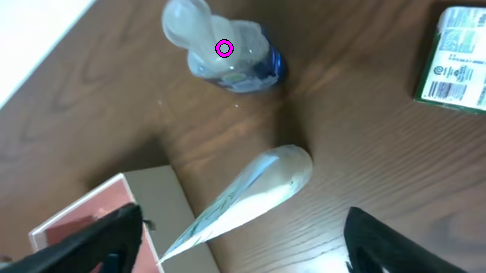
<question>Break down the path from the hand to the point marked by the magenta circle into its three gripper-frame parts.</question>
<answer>To get to the point marked by the magenta circle: 1.4 cm left, 5.3 cm up and 13.0 cm forward.</answer>
